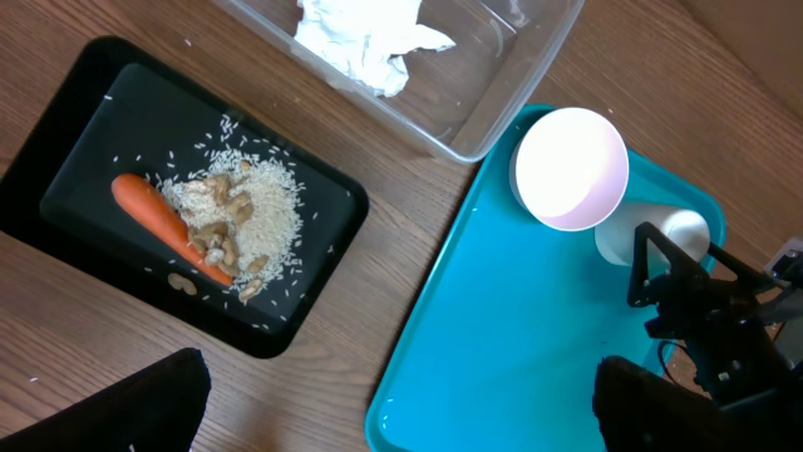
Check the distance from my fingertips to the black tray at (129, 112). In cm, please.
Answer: 39.7 cm
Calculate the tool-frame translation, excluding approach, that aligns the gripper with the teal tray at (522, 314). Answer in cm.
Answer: Right: 13.1 cm; down: 21.4 cm
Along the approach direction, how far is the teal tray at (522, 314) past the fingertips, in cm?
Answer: 29.3 cm
